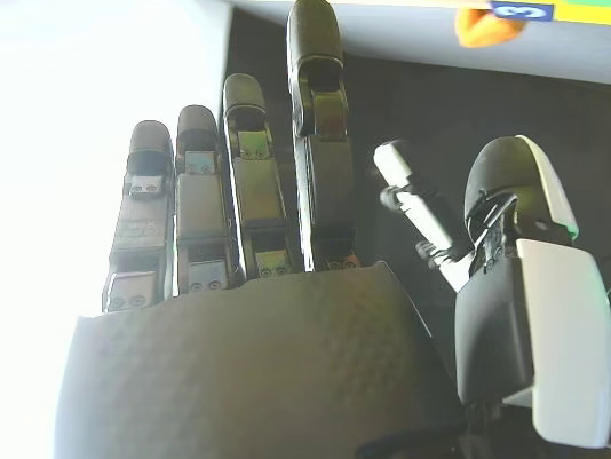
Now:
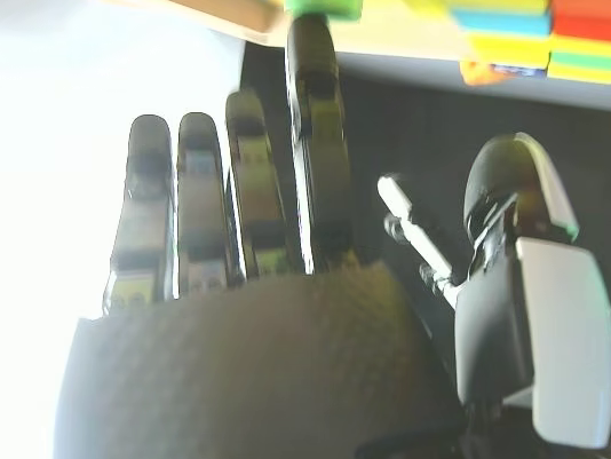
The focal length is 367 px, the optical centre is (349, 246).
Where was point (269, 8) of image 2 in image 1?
out of view
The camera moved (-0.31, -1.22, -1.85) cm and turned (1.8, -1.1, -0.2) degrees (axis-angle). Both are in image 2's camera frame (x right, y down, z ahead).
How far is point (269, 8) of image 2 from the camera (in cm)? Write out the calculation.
In image 1: out of view, so can't triangulate
Estimated depth ≈ 23.6 cm
